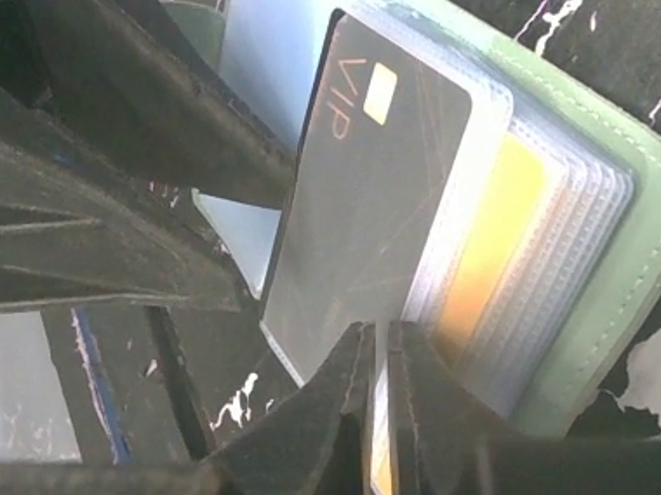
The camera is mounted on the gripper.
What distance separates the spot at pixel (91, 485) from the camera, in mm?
34
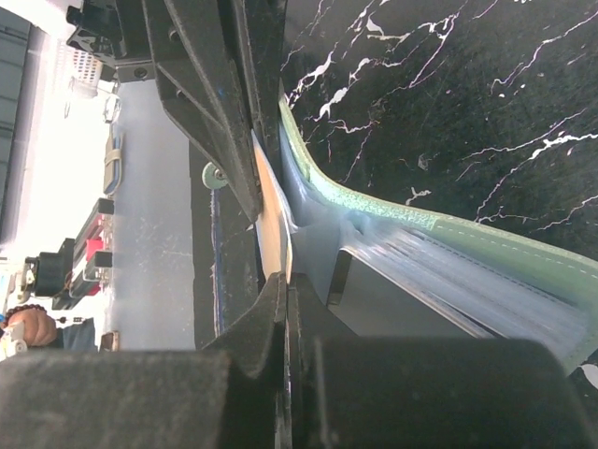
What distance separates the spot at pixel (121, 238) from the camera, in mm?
717
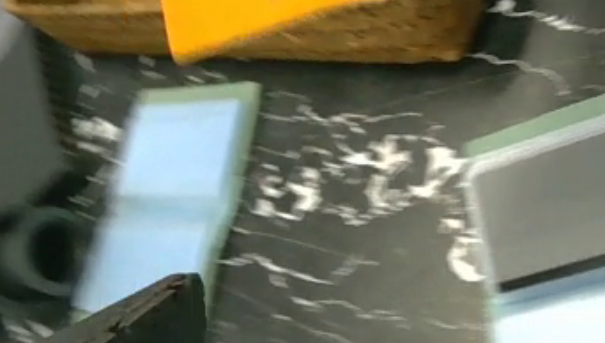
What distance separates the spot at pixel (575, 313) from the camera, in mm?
293
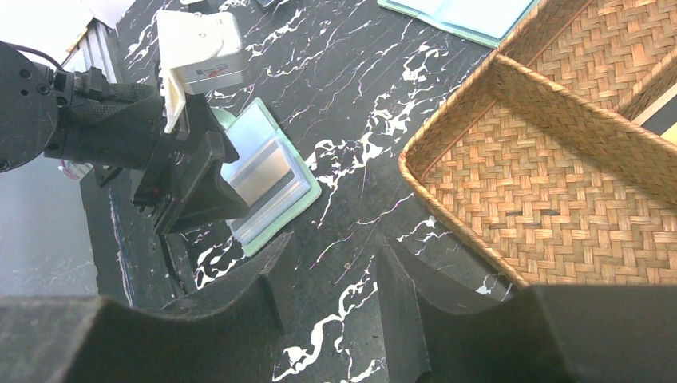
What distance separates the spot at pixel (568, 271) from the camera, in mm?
229
